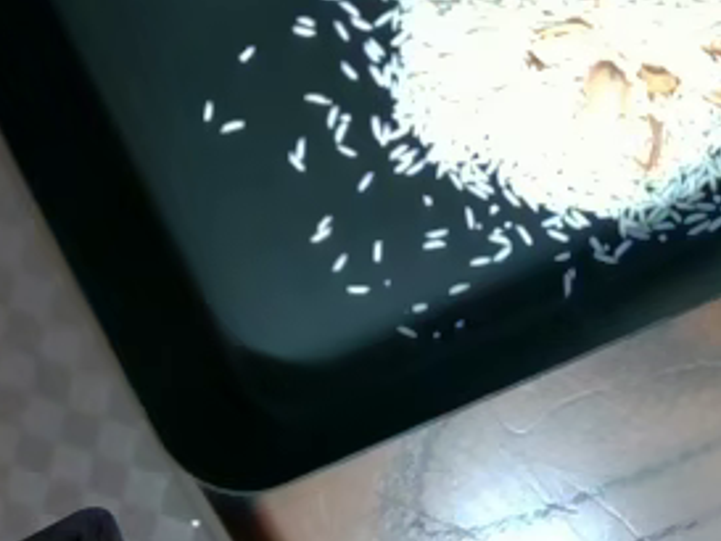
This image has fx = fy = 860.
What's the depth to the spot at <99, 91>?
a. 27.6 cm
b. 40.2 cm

a

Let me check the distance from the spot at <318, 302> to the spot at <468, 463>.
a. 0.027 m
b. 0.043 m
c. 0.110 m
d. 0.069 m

d

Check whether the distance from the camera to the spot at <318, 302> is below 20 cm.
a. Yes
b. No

b

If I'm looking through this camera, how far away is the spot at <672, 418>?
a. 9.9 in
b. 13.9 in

a

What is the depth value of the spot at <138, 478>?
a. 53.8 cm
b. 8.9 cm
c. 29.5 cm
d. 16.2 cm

c

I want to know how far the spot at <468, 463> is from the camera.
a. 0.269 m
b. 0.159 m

a

